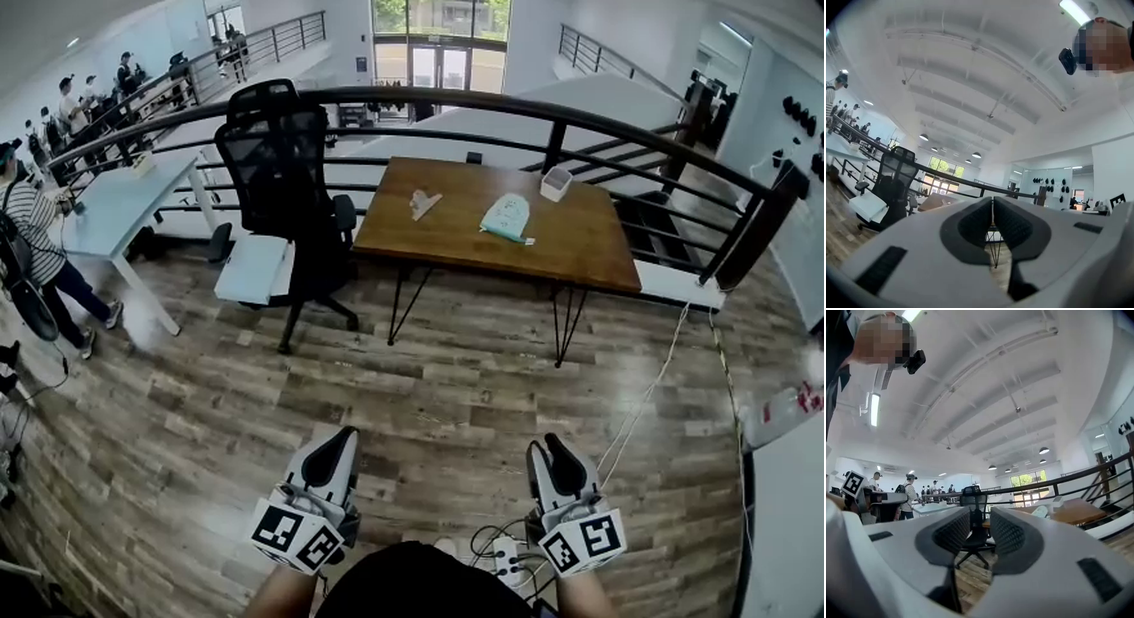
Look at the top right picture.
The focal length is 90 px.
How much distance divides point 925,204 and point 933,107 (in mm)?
5180

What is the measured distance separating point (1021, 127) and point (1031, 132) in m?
0.82

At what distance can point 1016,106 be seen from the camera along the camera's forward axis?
9.152 ft

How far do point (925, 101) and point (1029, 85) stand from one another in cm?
481.3

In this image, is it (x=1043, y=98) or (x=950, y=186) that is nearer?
(x=1043, y=98)

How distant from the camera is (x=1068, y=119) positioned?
1.65m

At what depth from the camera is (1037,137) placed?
8.905 ft

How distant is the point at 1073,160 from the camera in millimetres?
2440

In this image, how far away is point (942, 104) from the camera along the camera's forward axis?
397.9cm

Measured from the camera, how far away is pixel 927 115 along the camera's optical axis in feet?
15.74

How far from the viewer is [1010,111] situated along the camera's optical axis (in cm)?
287.5

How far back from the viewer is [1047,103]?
212.8cm

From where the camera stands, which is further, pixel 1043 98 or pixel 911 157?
pixel 1043 98

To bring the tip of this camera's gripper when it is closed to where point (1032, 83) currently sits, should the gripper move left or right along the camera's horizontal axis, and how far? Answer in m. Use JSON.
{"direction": "right", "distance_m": 1.169}

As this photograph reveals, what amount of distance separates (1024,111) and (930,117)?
5.21 m

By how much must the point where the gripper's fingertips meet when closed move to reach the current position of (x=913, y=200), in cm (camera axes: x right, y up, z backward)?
(-78.1, -46.6, -74.7)

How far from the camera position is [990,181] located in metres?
5.44

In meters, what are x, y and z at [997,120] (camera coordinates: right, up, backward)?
(0.819, 1.593, -4.070)

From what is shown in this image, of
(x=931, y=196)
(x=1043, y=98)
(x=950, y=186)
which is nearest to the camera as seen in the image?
(x=931, y=196)

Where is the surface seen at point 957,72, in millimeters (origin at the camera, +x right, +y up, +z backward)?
(-790, 2555, -2267)

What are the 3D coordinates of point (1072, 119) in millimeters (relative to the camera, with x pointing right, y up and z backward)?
(2348, 890, -1539)

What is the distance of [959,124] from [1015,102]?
3.46 m

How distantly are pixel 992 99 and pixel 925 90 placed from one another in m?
3.16

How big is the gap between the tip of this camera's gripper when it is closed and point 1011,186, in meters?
3.54

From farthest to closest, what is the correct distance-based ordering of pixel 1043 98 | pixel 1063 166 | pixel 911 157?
pixel 1063 166, pixel 1043 98, pixel 911 157

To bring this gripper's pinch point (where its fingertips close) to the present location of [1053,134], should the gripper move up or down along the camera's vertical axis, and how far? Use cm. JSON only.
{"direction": "up", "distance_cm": 62.7}

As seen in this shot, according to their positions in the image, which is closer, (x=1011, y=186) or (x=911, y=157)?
(x=911, y=157)
